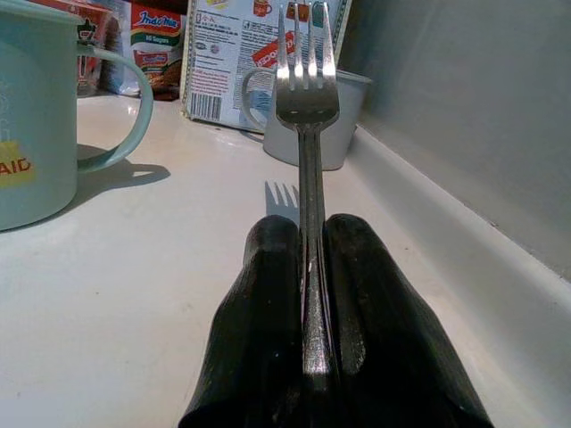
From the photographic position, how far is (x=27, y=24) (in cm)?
12.0

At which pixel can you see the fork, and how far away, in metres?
[306,99], 0.141 metres

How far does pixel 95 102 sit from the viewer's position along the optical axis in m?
0.35

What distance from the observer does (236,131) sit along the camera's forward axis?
1.211 feet

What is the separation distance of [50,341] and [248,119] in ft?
0.93

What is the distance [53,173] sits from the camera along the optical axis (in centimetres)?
15.1

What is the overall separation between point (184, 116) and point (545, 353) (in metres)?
0.35

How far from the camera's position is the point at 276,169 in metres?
0.28

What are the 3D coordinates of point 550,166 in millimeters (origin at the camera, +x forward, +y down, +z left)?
(142, -17, -103)

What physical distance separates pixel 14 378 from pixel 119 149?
121mm

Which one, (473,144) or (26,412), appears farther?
(473,144)

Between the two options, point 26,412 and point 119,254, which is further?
point 119,254

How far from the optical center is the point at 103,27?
345 mm

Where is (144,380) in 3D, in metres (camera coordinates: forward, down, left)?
(0.098, 0.046, 0.038)

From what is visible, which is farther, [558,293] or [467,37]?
[467,37]

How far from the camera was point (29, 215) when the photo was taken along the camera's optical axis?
0.15 meters

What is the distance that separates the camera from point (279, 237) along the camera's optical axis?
0.09 m

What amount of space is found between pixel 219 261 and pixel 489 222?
124 mm
